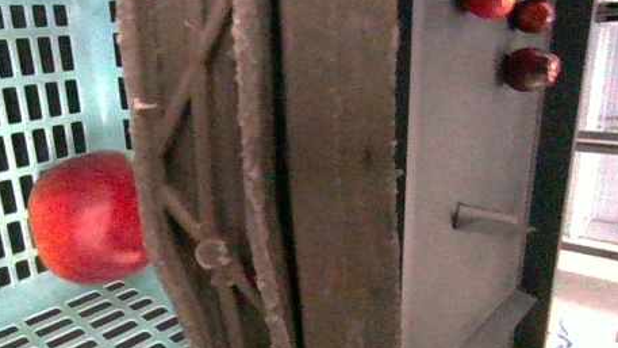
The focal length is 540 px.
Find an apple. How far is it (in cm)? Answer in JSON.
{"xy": [88, 218], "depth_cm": 30.9}
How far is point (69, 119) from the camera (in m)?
0.33
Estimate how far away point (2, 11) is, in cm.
29.3
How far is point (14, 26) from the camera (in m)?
0.30
